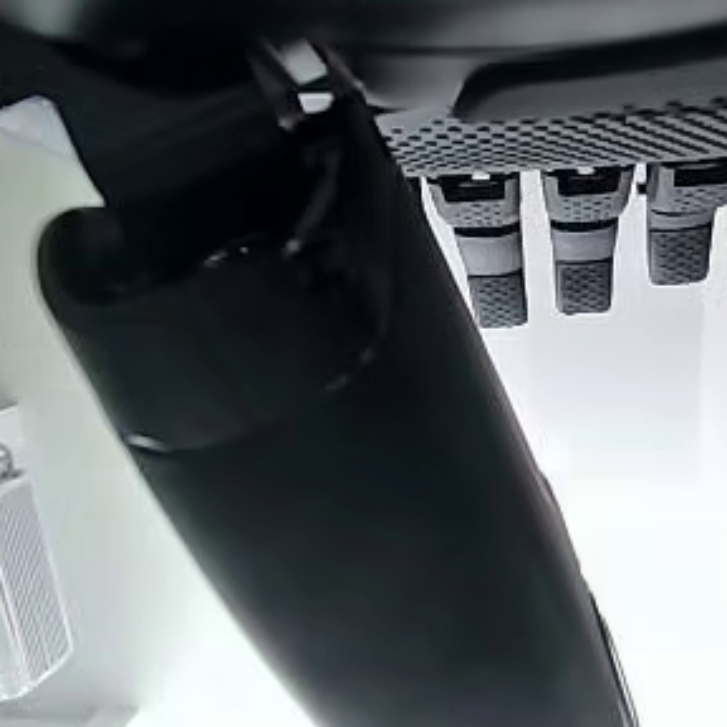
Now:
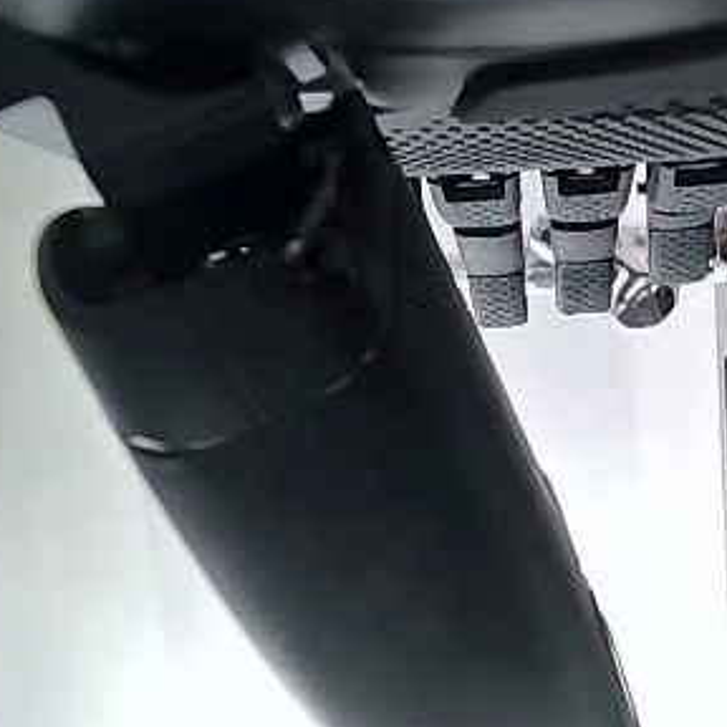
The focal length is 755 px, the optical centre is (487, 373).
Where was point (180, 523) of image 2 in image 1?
on the gripper
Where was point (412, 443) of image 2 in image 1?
on the gripper
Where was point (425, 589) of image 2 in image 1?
on the gripper
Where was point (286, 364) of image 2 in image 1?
on the gripper
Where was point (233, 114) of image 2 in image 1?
on the gripper
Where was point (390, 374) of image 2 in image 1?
on the gripper
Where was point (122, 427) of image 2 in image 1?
on the gripper
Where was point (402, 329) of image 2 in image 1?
on the gripper
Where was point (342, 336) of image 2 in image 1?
on the gripper
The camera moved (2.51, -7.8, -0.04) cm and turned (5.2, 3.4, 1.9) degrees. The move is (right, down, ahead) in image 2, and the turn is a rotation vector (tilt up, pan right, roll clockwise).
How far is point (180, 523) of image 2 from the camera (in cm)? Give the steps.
Same point in image 1: it moves with the camera, so can't triangulate
Depth ~ 6.8 cm
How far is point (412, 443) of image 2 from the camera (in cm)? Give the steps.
Same point in image 1: it moves with the camera, so can't triangulate
Depth ~ 6.5 cm
